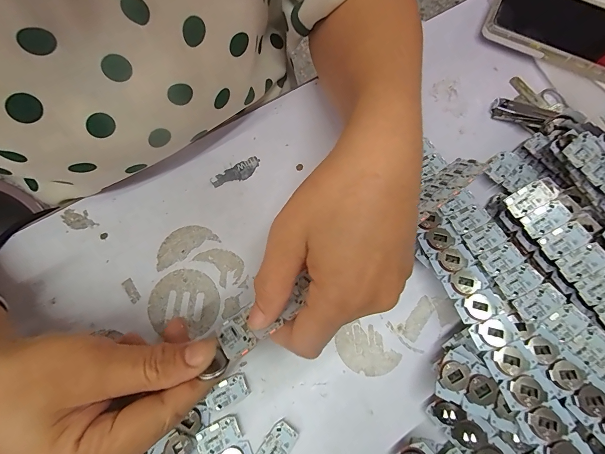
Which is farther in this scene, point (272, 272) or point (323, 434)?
point (323, 434)

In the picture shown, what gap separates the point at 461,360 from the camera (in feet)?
0.739

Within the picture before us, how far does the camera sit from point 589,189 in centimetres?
24.5

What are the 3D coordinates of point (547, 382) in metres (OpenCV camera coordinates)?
(0.155, 0.098, 0.213)

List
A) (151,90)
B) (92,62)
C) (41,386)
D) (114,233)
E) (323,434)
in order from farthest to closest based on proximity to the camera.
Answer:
(114,233), (323,434), (151,90), (92,62), (41,386)

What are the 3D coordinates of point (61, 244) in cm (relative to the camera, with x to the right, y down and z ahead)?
(-20.0, 1.3, 26.5)

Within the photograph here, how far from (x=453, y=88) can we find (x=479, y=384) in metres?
0.259

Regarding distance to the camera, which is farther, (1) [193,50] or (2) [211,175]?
(2) [211,175]

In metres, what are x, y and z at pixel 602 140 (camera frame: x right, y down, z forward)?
(0.221, -0.065, 0.239)

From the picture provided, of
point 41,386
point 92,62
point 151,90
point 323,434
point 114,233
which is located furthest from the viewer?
point 114,233

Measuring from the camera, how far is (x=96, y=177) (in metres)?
0.230

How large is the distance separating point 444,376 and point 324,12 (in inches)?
10.68

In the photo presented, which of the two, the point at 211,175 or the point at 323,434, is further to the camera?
the point at 211,175

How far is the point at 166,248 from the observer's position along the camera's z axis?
0.266m

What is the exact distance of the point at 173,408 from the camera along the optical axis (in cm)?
16.6

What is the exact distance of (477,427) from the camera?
0.225 metres

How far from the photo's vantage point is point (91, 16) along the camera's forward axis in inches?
6.09

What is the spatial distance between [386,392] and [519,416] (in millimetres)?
82

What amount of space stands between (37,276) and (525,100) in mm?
456

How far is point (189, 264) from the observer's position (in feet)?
0.866

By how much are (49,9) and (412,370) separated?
31.2 centimetres

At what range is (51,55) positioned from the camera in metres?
0.162

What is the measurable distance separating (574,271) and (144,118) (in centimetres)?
30.9
